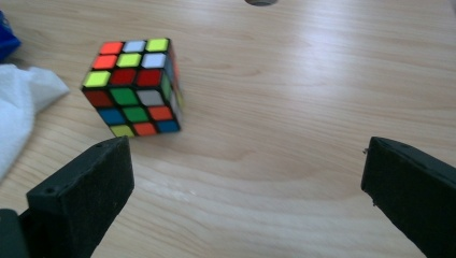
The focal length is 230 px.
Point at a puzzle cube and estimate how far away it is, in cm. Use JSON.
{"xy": [130, 84], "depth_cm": 15.7}
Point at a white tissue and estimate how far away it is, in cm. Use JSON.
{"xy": [32, 87], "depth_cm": 20.4}
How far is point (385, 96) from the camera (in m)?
0.22
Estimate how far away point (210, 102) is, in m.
0.22
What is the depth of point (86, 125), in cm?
21.2
